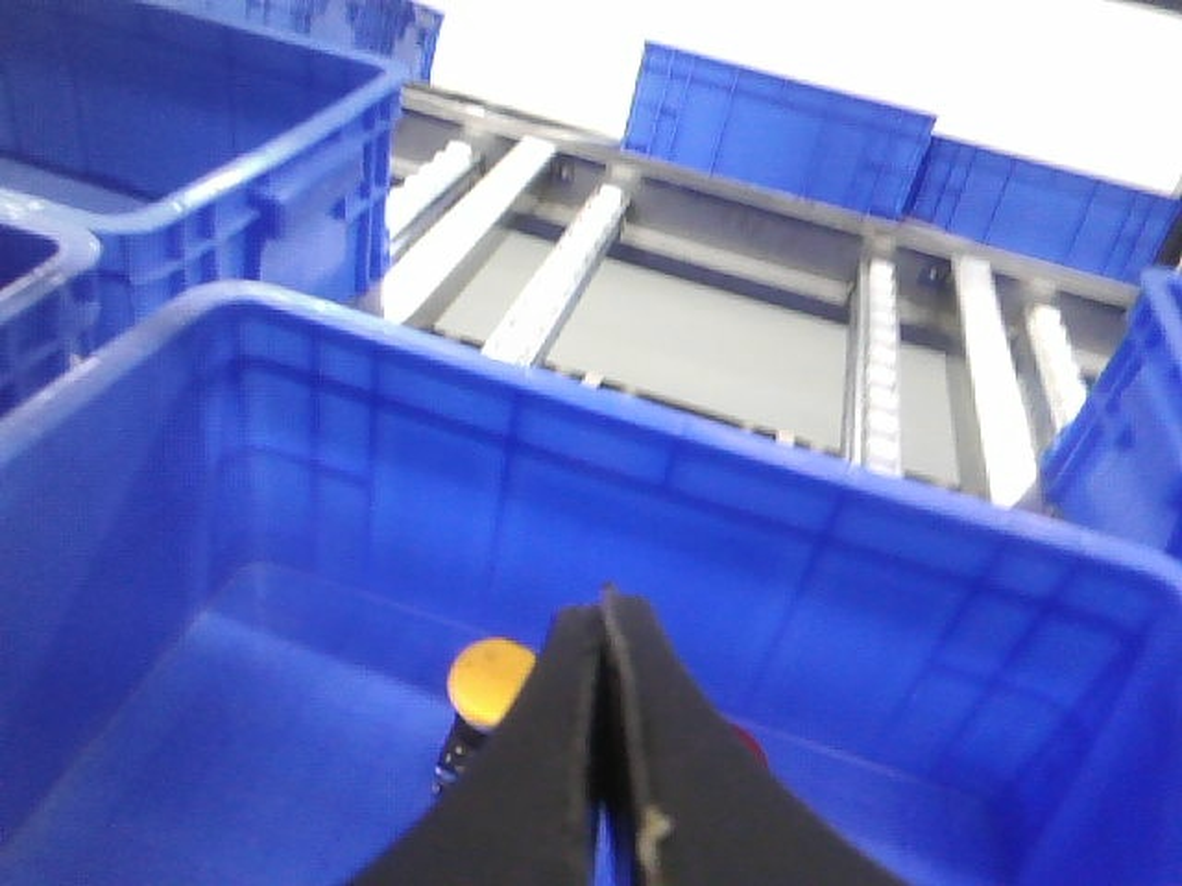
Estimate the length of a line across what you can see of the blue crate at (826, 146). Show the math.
True span ≈ 42.2 cm
Edges: (635, 96), (917, 169)
Span in the image = √((917 - 635)² + (169 - 96)²) = 291 px
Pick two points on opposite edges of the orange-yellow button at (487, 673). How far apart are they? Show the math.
True span ≈ 3.5 cm
Edges: (466, 718), (505, 639)
Span in the image = √((505 - 466)² + (718 - 639)²) = 88 px
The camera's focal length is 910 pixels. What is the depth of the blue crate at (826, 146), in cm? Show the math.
Depth = focal length · true span / span in the image = 910 · 42.2 / 291 = 132.0 cm
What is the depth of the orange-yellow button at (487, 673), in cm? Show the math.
Depth = focal length · true span / span in the image = 910 · 3.5 / 88 = 36.2 cm
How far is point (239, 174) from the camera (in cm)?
47.4
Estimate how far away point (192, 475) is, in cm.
40.2
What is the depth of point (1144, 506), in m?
0.523
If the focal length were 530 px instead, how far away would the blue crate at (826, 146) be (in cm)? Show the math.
Depth = focal length · true span / span in the image = 530 · 42.2 / 291 = 76.9 cm
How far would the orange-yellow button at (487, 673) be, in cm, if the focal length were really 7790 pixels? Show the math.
Depth = focal length · true span / span in the image = 7790 · 3.5 / 88 = 309.8 cm
